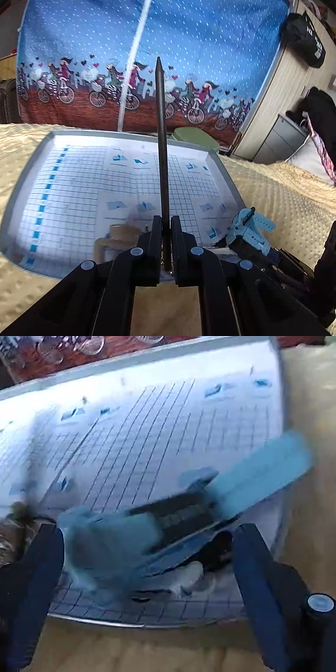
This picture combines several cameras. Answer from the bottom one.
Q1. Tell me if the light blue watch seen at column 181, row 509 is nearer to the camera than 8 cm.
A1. no

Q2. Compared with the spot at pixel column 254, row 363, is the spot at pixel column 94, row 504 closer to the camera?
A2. yes

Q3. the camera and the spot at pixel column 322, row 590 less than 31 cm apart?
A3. yes

